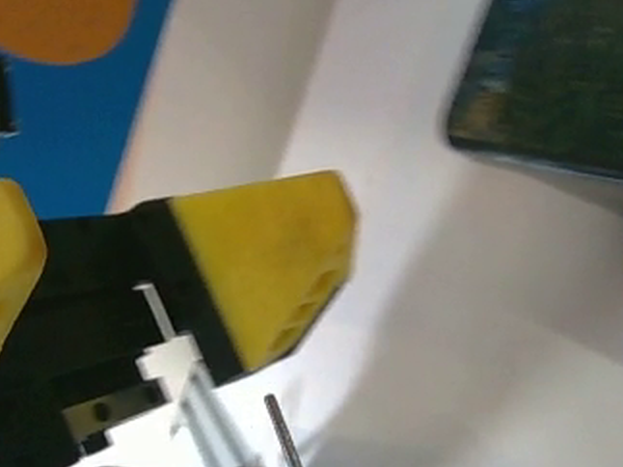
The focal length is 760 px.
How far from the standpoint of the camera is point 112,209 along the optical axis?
2.346 ft

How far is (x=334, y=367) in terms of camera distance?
0.48 meters

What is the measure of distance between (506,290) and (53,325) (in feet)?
0.69

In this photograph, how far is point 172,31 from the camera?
2.323 feet

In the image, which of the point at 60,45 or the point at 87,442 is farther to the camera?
the point at 60,45

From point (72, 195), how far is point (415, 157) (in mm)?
367

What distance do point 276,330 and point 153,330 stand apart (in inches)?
1.69

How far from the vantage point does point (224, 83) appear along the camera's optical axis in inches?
28.72

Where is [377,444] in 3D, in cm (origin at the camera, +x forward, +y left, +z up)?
(40.3, -3.6, -11.5)

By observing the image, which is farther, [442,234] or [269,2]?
[269,2]

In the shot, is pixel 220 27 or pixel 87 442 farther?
pixel 220 27

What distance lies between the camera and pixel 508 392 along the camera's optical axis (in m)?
0.32

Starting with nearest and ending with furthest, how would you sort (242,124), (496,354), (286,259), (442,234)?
(286,259)
(496,354)
(442,234)
(242,124)

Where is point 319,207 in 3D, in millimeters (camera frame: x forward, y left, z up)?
(205, -2, 7)

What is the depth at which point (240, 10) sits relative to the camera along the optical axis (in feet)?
2.38

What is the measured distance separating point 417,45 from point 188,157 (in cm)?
29.2

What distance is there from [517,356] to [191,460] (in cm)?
43.4

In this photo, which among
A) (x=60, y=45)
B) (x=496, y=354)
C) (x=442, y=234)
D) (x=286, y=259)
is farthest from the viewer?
(x=60, y=45)

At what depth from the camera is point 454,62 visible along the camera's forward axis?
45.5cm

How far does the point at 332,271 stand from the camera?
0.21 metres

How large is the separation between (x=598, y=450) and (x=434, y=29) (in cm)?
31.1

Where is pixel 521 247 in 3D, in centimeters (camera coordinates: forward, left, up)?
(34.1, -9.6, -0.7)

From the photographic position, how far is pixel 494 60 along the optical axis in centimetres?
24.6
